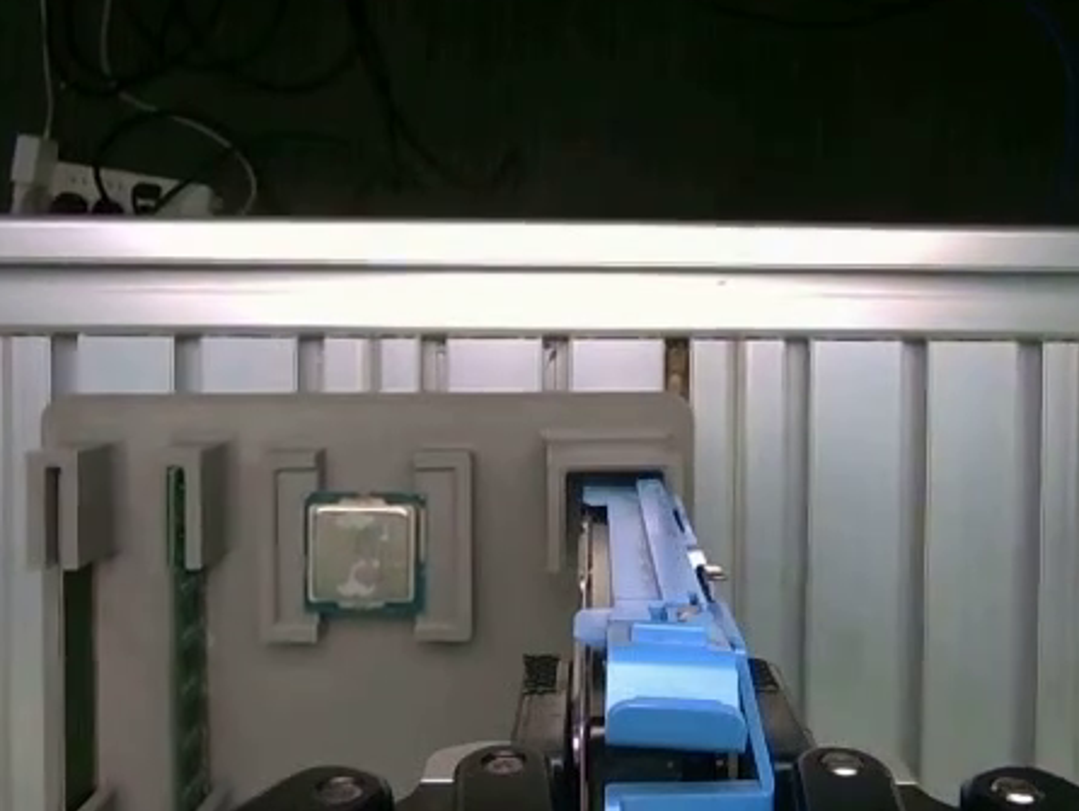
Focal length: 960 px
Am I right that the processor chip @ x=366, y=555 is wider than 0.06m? no
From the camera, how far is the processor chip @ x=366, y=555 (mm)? 291mm
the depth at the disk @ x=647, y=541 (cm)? 20.6cm
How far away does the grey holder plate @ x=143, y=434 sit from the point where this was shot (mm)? 299mm
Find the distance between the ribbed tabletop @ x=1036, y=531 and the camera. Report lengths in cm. 32.1cm
